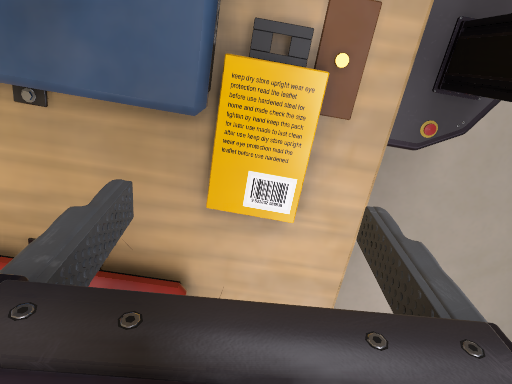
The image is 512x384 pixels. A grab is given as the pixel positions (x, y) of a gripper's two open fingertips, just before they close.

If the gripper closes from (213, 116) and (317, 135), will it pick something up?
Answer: Yes

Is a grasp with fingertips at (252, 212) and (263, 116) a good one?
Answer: No

